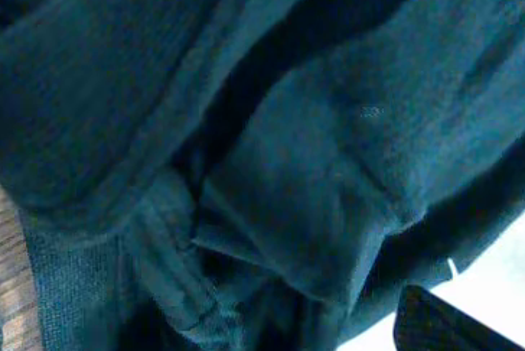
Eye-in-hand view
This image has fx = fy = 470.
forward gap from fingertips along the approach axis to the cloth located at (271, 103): 0.6 cm
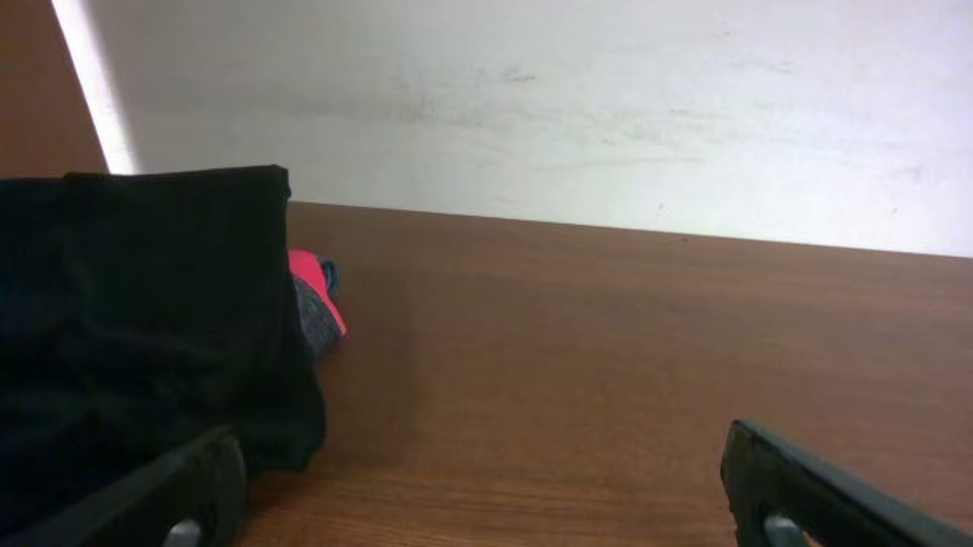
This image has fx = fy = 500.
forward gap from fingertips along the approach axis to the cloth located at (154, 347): 11.8 cm
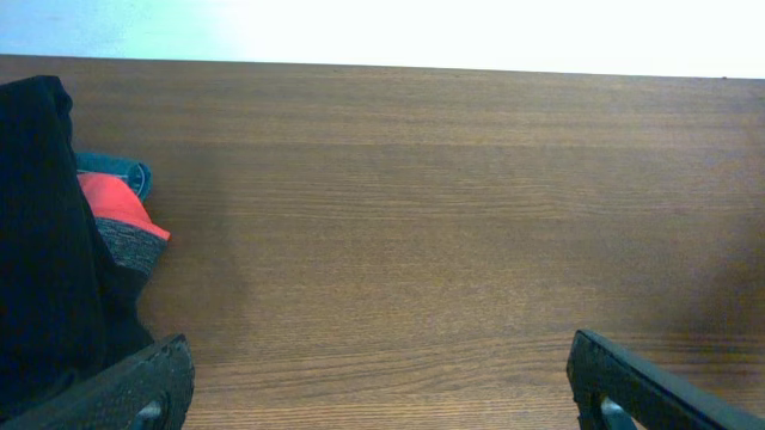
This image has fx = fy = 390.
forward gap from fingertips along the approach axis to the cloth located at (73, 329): 10.5 cm
